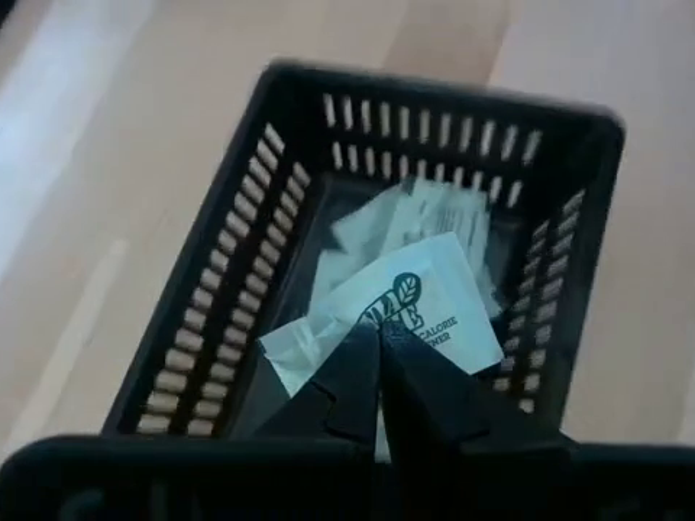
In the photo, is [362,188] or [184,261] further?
[362,188]

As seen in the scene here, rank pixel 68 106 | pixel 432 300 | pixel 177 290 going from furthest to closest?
pixel 68 106 > pixel 177 290 > pixel 432 300

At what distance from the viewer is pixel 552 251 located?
14.7 cm

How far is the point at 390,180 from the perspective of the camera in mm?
191

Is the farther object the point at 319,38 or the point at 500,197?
the point at 319,38

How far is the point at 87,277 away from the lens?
0.207 metres

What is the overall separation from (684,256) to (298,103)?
0.494ft

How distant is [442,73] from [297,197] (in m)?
0.091

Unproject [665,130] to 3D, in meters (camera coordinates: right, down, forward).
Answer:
(0.127, -0.052, 0.194)

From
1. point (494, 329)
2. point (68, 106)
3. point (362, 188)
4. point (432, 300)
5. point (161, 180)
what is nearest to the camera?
point (432, 300)

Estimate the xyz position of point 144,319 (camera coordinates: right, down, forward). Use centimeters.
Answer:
(-8.8, 2.5, 19.6)

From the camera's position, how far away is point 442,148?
0.169 metres

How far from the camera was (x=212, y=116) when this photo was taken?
231 millimetres

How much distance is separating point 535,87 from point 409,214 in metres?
0.094

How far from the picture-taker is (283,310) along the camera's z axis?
7.31 inches

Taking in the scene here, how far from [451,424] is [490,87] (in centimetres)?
18.6

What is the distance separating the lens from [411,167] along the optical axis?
182 millimetres

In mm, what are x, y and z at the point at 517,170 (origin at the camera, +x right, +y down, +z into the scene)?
(58, -31, 163)

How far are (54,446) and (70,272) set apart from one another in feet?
0.675

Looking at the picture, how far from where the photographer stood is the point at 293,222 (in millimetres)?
190

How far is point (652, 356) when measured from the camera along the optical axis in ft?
0.543

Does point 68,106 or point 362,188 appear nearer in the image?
point 362,188

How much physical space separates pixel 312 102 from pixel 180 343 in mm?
96
